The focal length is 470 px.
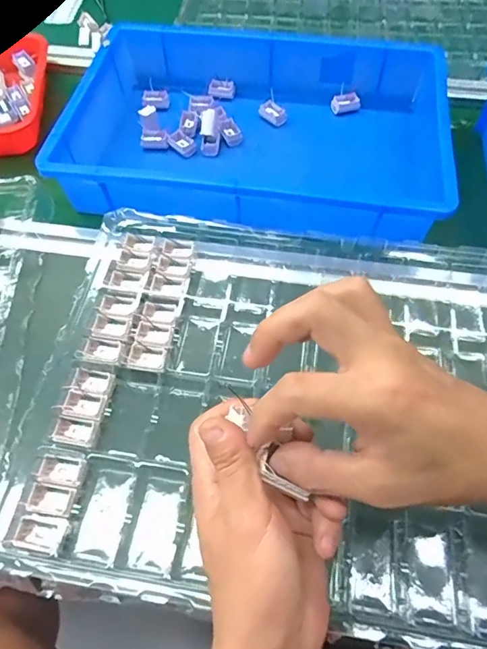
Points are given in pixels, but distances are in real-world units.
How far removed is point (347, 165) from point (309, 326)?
18.06 inches

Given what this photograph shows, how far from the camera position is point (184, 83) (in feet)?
2.19

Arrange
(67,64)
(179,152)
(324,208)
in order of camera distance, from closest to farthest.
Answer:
(324,208), (179,152), (67,64)

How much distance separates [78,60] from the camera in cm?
71.3

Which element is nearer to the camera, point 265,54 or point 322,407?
point 322,407

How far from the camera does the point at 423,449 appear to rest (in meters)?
0.21

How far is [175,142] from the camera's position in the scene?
0.60 metres

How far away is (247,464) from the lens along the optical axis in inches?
9.33

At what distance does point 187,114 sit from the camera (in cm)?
62.8

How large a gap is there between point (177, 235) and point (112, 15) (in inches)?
22.37

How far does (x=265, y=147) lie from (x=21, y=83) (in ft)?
1.21

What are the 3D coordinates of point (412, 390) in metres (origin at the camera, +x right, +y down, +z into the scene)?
(0.075, 0.030, 0.208)

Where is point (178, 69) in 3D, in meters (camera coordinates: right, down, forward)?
(-0.092, -0.359, 0.659)

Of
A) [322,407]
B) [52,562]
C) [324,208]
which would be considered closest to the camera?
[322,407]

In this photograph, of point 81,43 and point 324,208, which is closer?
point 324,208

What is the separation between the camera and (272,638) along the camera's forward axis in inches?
8.52

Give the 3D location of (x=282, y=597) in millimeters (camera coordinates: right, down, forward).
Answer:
(19, 128, 220)

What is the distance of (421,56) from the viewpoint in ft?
1.96

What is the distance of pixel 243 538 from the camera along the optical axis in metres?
0.22

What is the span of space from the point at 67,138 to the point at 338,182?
1.094 ft

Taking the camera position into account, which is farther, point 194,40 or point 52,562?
point 194,40

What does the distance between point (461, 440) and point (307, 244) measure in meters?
0.31

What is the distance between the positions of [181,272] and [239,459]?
0.917 feet
